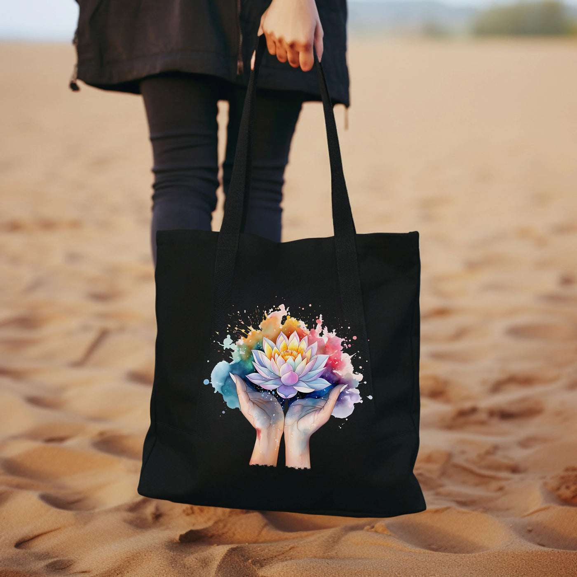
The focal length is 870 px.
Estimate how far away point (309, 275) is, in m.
1.20
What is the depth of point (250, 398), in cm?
117.3
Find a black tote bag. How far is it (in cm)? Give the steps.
Pixel: (287, 362)
Edges: (262, 37), (294, 511)
Apparent span = sqrt((294 - 262)^2 + (511 - 37)^2) = 475 px
Physical span: about 65.0 cm
Distance from the camera = focal length * physical span / apparent span = 870 * 65.0 / 475 = 119.1 cm
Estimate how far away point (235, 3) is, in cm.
136.6
